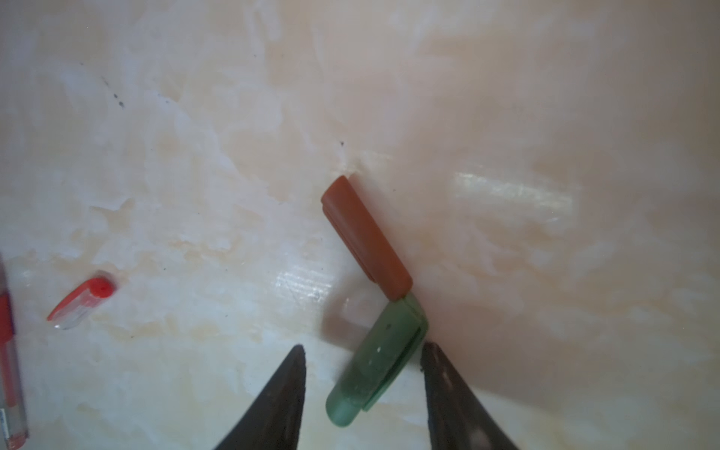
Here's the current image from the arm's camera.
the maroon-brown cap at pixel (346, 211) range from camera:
0.086 meters
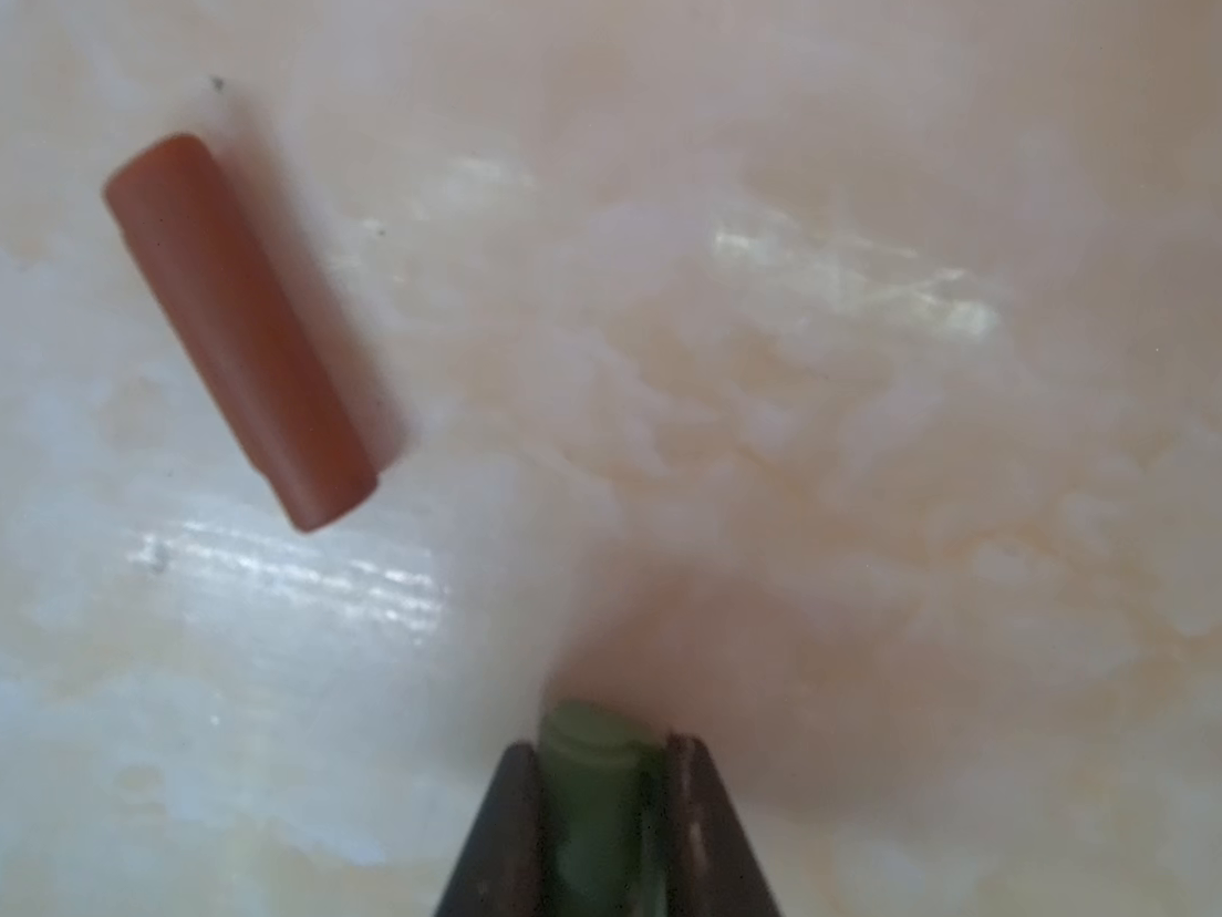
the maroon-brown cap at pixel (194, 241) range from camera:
0.083 meters
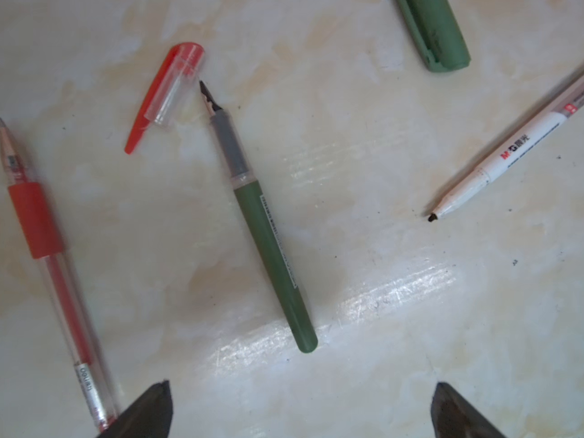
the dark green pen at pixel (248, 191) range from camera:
0.133 meters
